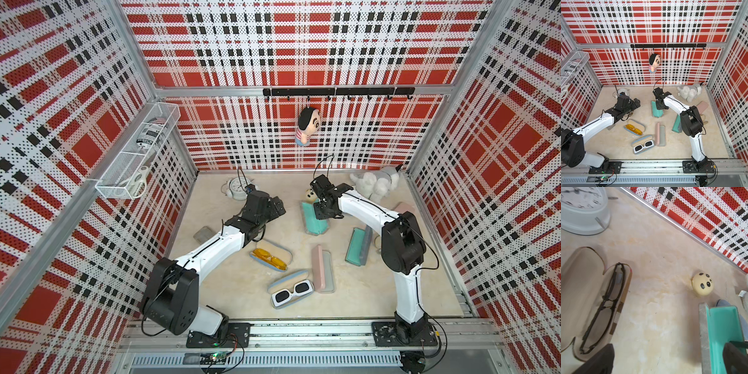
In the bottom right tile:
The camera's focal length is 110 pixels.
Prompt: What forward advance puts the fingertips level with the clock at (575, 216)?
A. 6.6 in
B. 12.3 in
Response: A. 6.6 in

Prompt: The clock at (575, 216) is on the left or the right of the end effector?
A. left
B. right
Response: A. left

